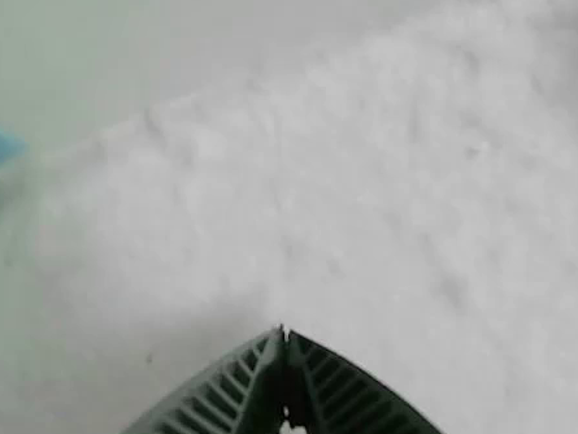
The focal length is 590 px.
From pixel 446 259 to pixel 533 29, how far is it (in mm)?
62

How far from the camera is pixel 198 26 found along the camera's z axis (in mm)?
164

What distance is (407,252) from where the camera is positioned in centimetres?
14.3

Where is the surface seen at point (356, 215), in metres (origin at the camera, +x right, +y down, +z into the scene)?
(0.017, 0.000, 0.147)

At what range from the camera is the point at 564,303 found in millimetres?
133

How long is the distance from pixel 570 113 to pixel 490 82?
21 mm

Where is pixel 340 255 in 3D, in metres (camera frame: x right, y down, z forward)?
(0.013, 0.010, 0.146)

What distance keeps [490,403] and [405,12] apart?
3.95 inches

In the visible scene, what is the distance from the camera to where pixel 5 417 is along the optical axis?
0.509 feet

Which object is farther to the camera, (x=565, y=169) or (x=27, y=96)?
(x=27, y=96)

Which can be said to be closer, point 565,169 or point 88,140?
point 565,169

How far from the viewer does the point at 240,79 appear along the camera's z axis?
161mm

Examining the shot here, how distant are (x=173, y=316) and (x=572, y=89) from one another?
11.5 centimetres

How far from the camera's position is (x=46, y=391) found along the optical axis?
15.4 centimetres

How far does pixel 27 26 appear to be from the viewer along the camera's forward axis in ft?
0.555

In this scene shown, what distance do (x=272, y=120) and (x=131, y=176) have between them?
41 mm

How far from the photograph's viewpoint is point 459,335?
13.7 cm

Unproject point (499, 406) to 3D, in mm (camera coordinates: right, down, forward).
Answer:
(48, 43, 132)

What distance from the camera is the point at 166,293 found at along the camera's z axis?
0.503 ft
